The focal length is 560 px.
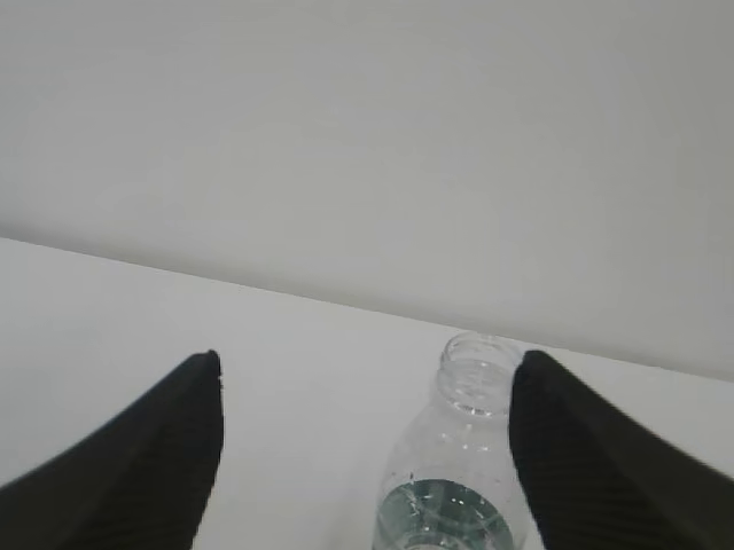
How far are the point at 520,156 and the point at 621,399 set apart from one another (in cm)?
20.1

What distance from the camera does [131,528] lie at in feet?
0.251

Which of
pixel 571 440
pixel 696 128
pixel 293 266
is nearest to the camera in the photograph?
pixel 571 440

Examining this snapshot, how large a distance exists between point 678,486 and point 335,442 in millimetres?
323

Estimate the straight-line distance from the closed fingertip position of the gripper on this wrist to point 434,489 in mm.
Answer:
101

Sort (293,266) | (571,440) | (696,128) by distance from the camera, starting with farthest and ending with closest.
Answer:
(293,266) > (696,128) > (571,440)

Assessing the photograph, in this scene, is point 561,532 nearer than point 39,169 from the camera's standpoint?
Yes

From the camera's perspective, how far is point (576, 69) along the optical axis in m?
0.384

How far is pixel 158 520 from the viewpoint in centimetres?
8.7

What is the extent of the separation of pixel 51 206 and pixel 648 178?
0.534 m

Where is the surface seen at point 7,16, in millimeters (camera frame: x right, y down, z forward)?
(-294, -192, 459)

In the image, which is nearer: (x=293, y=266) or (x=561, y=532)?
(x=561, y=532)

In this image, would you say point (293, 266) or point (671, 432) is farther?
point (293, 266)

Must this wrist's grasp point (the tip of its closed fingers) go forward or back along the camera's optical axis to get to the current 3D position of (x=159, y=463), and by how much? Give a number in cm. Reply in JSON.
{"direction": "back", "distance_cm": 3.4}

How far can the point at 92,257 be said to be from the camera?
566 millimetres

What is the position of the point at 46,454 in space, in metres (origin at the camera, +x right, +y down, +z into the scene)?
(-0.197, 0.123, 0.346)

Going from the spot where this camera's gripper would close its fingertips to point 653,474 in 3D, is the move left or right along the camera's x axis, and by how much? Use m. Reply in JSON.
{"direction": "right", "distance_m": 0.038}

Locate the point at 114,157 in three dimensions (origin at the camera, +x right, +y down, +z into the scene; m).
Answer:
(-0.230, -0.086, 0.510)

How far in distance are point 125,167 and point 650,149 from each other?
1.427 ft

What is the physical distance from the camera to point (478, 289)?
49.3cm

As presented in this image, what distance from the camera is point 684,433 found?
1.326 ft

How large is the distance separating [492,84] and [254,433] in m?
0.292

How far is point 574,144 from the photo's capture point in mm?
413

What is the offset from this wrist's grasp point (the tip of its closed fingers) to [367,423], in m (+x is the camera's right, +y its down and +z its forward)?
(-0.001, 0.092, 0.269)

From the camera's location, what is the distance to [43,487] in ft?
0.233

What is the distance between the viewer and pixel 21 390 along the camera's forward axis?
393 millimetres

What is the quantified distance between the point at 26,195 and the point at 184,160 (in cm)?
18.4
